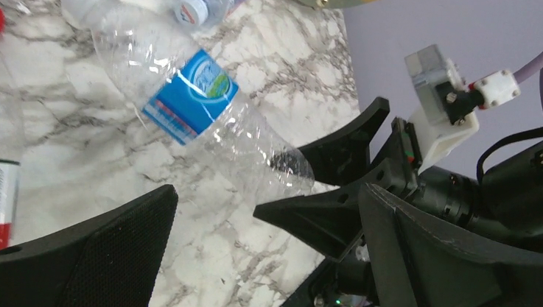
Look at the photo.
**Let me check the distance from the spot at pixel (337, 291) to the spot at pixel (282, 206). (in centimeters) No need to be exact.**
Straight line: 40 cm.

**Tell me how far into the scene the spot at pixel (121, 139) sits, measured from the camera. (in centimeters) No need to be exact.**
I'd estimate 31 cm.

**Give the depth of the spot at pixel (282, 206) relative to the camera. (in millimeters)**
Close to 253 mm.

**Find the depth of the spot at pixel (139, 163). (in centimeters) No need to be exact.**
The depth is 32 cm.

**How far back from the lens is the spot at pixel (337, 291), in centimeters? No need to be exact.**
Approximately 58 cm.

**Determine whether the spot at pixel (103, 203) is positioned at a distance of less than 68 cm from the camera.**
Yes

